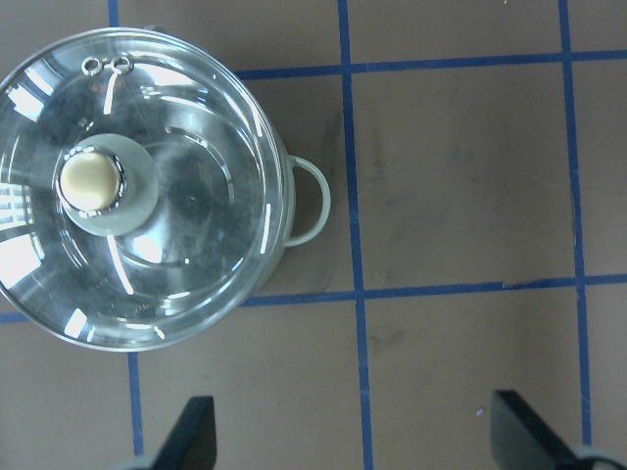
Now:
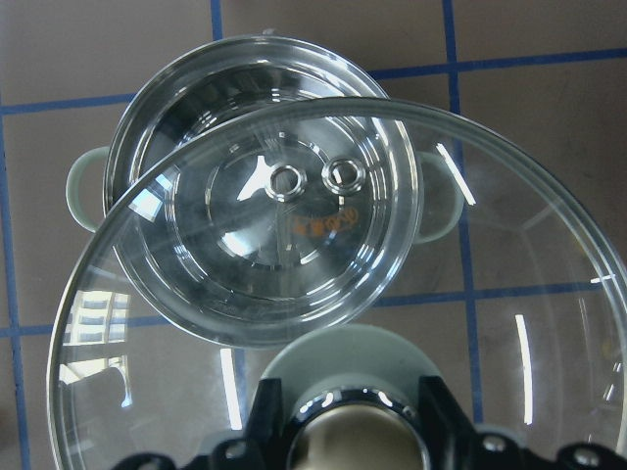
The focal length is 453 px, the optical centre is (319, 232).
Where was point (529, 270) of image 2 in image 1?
[416, 271]
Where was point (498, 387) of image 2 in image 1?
[386, 385]
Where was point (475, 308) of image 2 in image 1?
[365, 308]
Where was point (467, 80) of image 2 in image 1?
[360, 82]
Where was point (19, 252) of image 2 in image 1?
out of view
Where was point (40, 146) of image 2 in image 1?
out of view
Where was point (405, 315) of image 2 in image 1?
[295, 314]
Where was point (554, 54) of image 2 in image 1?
[446, 59]
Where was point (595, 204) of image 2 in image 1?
[482, 207]
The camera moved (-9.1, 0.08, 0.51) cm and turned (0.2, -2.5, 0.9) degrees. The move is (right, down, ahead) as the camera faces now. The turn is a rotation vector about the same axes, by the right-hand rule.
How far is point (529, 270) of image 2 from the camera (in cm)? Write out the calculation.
In image 1: (416, 271)
Lens distortion: small
With the camera's turn undone = (416, 271) rotated by (-0.2, 2.5, -0.9) degrees = (438, 271)
Disparity in x = 438 - 529 = -91 px
Pixels from centre = 438 - 319 = 119 px
Depth = (focal length * move right - pixels from centre * move ahead) / disparity = (453 * (-9.1) - 119 * 0.51) / (-91) = (-4122.3 - 60.69) / (-91) = -4182.99 / (-91) = 46.0 cm
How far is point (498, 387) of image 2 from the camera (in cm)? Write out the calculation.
In image 1: (386, 385)
Lens distortion: small
With the camera's turn undone = (386, 385) rotated by (-0.2, 2.5, -0.9) degrees = (409, 387)
Disparity in x = 409 - 498 = -89 px
Pixels from centre = 409 - 319 = 90 px
Depth = (focal length * move right - pixels from centre * move ahead) / disparity = (453 * (-9.1) - 90 * 0.51) / (-89) = (-4122.3 - 45.9) / (-89) = -4168.2 / (-89) = 46.8 cm
